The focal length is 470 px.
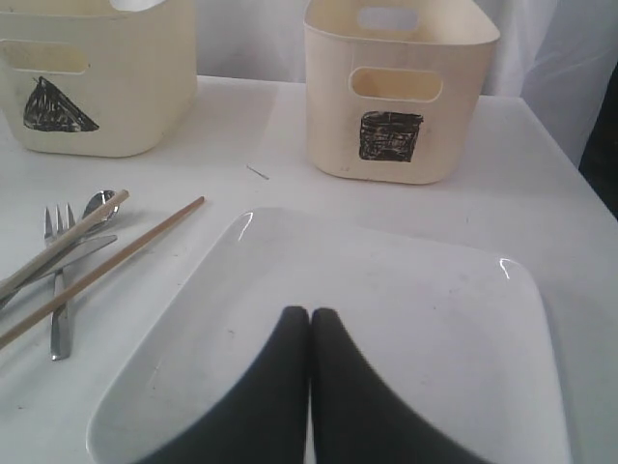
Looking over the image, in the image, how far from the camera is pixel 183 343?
0.297 metres

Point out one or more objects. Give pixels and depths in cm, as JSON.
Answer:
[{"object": "plate", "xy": [435, 319], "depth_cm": 31.4}]

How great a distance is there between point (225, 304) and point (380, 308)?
105 millimetres

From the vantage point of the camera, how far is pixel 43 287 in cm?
33.7

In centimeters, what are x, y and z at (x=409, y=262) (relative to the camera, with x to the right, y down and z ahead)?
(7.7, 3.8, 35.8)

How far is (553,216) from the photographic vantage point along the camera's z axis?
0.415 metres

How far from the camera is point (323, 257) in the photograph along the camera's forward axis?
14.30 inches

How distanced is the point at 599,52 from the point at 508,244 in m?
0.362

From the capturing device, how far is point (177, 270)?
35.2 cm

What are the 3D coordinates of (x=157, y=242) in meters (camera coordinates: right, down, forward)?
(-0.119, 0.024, 0.378)

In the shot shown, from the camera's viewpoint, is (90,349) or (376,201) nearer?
(90,349)

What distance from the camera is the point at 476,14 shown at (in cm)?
44.7

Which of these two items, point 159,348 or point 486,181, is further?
point 486,181

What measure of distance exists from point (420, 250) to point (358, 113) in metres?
0.126

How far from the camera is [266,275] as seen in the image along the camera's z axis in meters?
0.346

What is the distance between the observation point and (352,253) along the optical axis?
14.40 inches

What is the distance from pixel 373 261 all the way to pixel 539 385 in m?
0.133

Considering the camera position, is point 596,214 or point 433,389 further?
point 596,214
